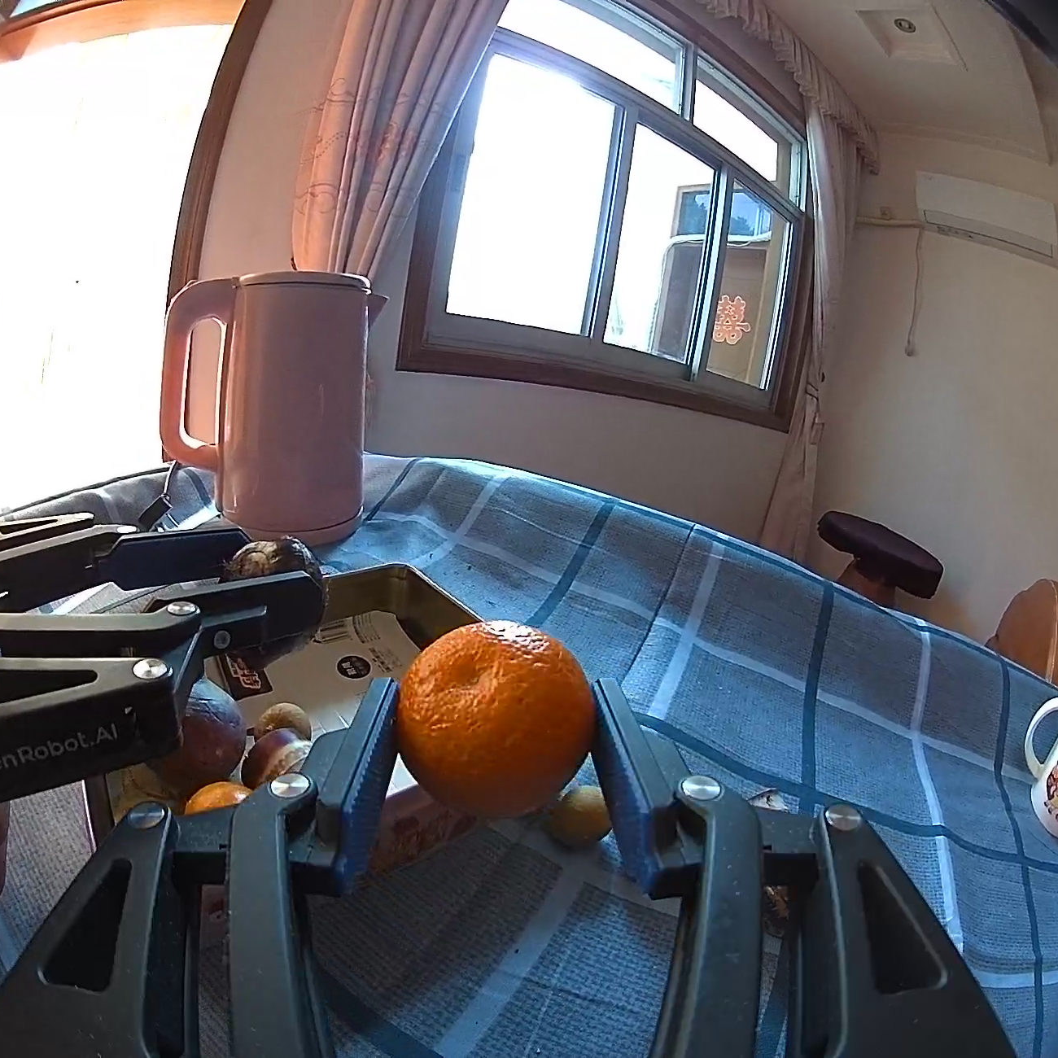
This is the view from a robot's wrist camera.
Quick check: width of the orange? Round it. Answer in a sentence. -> The orange is approximately 4 cm in width.
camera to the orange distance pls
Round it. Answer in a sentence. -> The distance from the camera to the orange is 10 cm.
